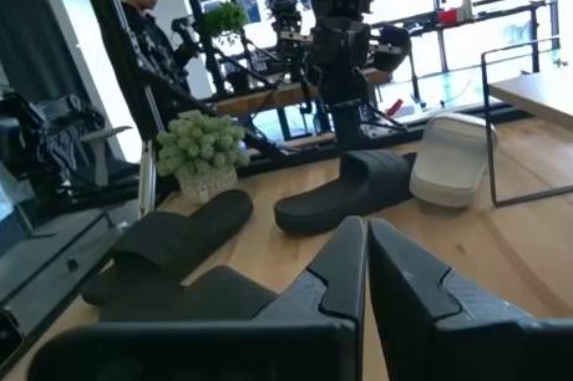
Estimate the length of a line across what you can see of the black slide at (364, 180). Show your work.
Actual size: about 19.9 cm
Opposite edges: (276, 215), (414, 161)
Size in the image = sqrt((414 - 276)^2 + (215 - 161)^2) = 148 px
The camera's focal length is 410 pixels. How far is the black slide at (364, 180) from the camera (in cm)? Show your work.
Depth = focal length * actual size / size in the image = 410 * 19.9 / 148 = 55.1 cm
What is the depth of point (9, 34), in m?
2.892
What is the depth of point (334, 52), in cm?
55.1
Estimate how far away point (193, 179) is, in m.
0.652
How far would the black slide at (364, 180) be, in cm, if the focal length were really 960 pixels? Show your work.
Depth = focal length * actual size / size in the image = 960 * 19.9 / 148 = 129.1 cm
